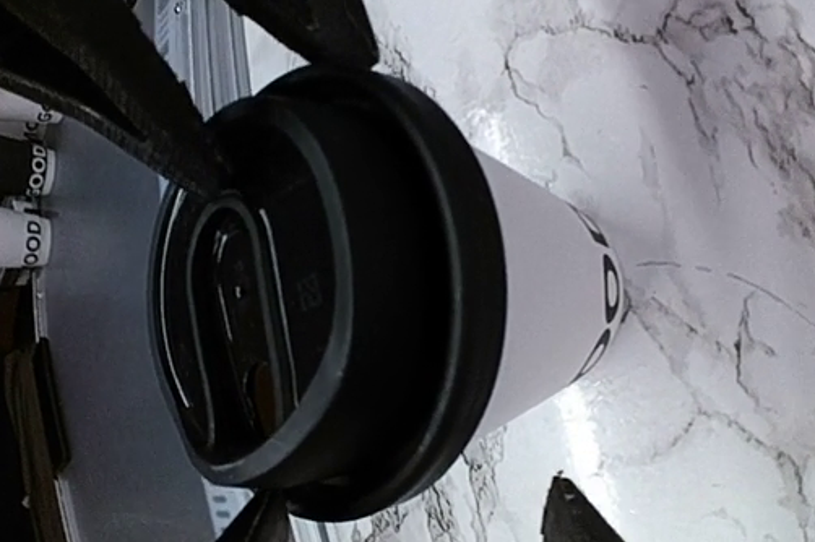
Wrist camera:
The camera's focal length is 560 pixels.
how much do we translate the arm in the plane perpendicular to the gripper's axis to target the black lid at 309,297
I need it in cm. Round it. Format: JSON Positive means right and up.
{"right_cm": -2, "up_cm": 4}
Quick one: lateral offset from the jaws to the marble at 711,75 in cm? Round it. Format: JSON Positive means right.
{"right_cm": 10}
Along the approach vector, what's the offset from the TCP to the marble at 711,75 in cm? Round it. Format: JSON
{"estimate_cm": 10}
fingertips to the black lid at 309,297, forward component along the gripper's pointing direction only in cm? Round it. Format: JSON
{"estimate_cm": 1}
